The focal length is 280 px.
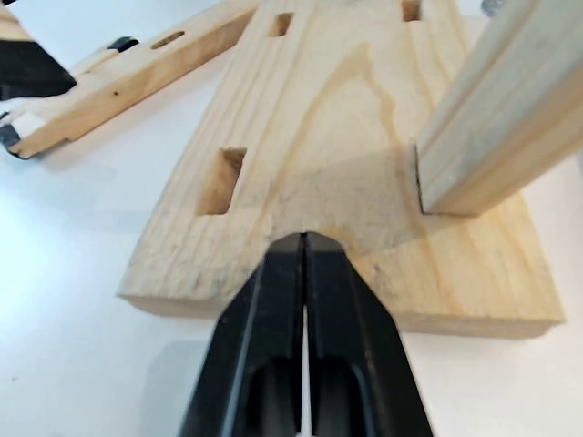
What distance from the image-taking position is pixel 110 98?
20.8 cm

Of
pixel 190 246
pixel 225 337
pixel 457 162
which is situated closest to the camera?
pixel 225 337

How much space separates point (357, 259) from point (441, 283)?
0.088 feet

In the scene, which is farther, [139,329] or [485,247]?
[139,329]

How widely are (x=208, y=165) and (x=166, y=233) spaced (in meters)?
0.038

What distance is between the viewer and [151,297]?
0.329ft

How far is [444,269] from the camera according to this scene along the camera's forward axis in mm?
90

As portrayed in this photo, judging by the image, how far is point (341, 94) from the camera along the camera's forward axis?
139mm

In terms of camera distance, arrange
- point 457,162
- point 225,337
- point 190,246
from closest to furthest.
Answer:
point 225,337, point 457,162, point 190,246

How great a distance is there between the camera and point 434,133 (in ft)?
0.320

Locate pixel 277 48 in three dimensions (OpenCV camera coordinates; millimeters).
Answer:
(-11, -113, 171)

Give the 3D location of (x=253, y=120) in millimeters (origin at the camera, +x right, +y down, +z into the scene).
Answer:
(-21, -56, 140)

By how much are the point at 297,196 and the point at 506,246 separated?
0.074 meters

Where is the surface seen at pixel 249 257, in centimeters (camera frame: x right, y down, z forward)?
(-1.7, 0.9, 10.1)

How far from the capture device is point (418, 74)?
0.139 meters

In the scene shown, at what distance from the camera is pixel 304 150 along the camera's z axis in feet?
0.407

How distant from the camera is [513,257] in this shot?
0.089 metres

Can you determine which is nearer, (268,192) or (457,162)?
(457,162)

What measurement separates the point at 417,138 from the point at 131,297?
5.07 inches

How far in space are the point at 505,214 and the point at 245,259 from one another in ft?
0.302

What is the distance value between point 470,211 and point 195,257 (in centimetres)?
9.9

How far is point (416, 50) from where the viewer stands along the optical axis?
0.487 feet
